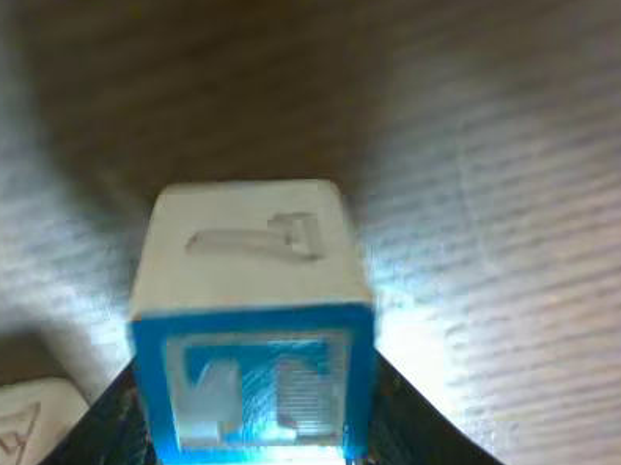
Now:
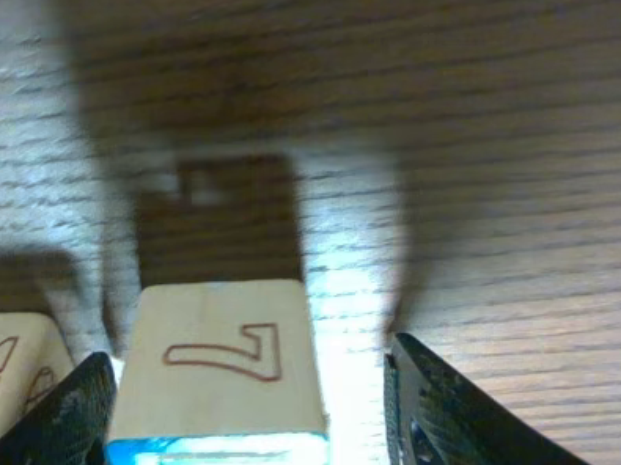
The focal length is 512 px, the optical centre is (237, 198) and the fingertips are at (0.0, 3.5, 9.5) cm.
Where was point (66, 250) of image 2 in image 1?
[72, 320]
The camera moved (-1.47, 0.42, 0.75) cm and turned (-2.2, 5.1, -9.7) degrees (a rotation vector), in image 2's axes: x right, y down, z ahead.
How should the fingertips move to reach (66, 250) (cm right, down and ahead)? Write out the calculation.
In image 1: (72, 320)
Lens distortion: small
With the camera's turn undone = (72, 320) rotated by (2.2, -5.1, 9.7) degrees = (4, 269)
Parallax in x = 4 − 66 = -62 px
Pixels from centre = 4 − 237 = -233 px
Depth = (focal length × move right − pixels from centre × move ahead) / parallax = (512 × (-1.47) − (-233) × 0.75) / (-62) = (-752.64 − (-174.75)) / (-62) = -577.89 / (-62) = 9.3 cm
Right of the camera = (x − centre x) × depth / focal length = (66 − 237) × 9.3 / 512 = -3.1 cm
Down from the camera = (y − centre y) × depth / focal length = (250 − 198) × 9.3 / 512 = 0.9 cm
Offset = (right, down, depth) − fingertips = (-3.1, 0.9, 9.3) − (0.0, 3.5, 9.5) = (-3.1, -2.6, -0.2) cm
Between the fingers? no
